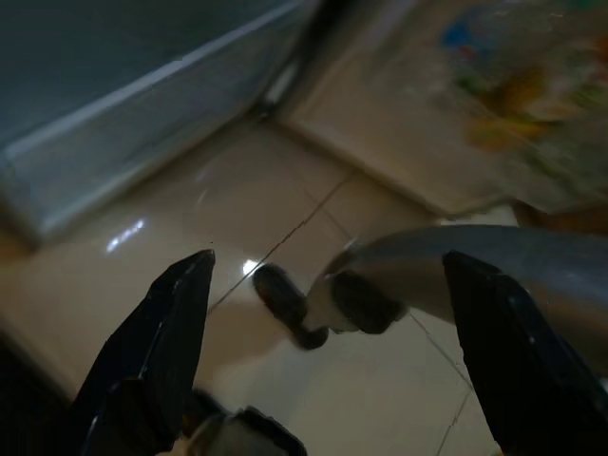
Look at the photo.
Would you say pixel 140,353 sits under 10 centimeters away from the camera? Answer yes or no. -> yes
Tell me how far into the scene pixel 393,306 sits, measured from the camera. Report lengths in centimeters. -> around 37.8 centimeters
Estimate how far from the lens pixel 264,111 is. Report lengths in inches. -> around 32.0 inches
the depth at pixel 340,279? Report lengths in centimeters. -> around 39.7 centimeters
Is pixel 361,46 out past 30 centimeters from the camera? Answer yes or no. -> yes
